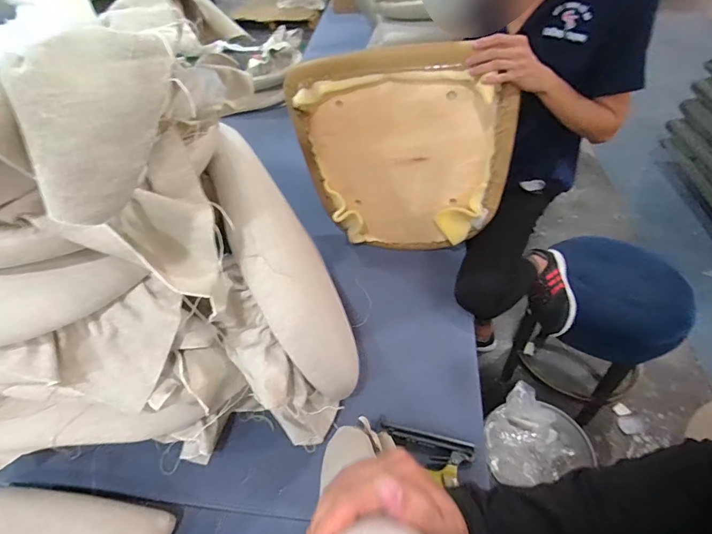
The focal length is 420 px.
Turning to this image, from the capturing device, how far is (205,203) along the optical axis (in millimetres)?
501

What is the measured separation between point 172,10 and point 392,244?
0.841 meters

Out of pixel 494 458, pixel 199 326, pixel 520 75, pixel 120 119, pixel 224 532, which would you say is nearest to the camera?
pixel 120 119

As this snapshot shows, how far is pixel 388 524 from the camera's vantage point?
0.883 feet

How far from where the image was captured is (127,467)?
0.774 m

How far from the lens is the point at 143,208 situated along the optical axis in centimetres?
47.4

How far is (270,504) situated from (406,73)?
0.846m

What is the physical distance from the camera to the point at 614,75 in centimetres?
86.2

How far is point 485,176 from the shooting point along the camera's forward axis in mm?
964

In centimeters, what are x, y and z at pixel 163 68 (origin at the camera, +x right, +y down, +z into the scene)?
(-15.8, -16.3, 34.6)

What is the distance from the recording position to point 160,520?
0.675 metres

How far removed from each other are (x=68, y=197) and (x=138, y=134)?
0.251ft

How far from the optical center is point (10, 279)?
47.2 centimetres

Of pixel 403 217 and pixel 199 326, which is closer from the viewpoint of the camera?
pixel 199 326

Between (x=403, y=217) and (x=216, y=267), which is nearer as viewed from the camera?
(x=216, y=267)

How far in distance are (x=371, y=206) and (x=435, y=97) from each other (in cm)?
31.7

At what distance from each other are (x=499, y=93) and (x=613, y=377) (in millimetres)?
971

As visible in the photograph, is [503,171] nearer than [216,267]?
No

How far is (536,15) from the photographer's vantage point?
0.886m

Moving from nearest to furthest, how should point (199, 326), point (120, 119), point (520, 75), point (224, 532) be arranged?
point (120, 119), point (199, 326), point (224, 532), point (520, 75)

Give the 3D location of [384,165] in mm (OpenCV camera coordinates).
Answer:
(69, -242, 1011)

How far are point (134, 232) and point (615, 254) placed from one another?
1.378 metres

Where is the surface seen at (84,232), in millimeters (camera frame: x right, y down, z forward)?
(-284, -36, 441)
